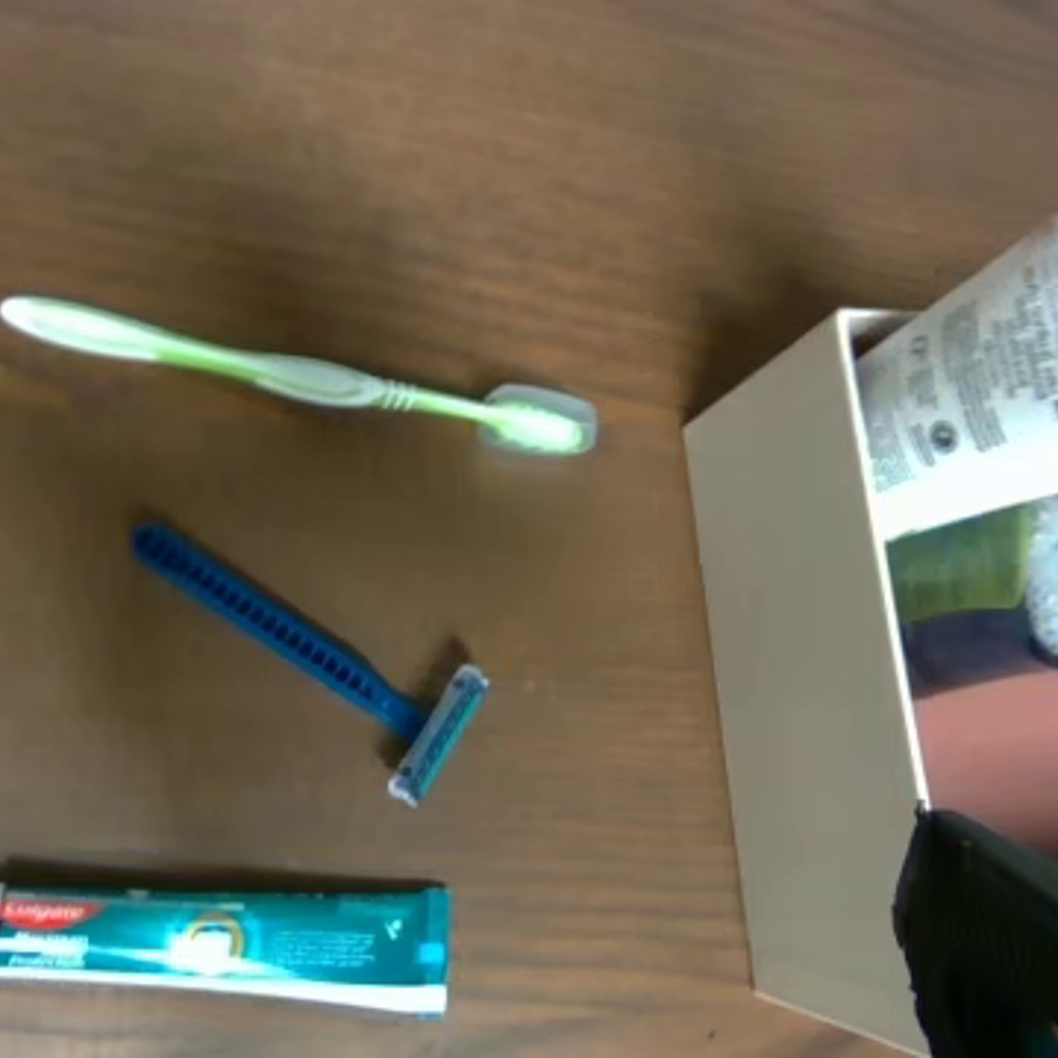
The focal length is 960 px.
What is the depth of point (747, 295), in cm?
36.6
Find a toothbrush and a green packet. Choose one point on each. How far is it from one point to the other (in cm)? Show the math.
Toothbrush: pixel (539, 421), depth ≈ 30.7 cm
Green packet: pixel (348, 950), depth ≈ 26.5 cm
Gap in the image plane ≈ 16.2 cm
Depth gap = 30.7 - 26.5 = 4.2 cm
Straight-line distance = √(gap in the image plane² + depth gap²) = √(16.2² + 4.2²) = 16.7 cm
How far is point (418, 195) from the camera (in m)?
0.345
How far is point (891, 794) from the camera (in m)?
0.233
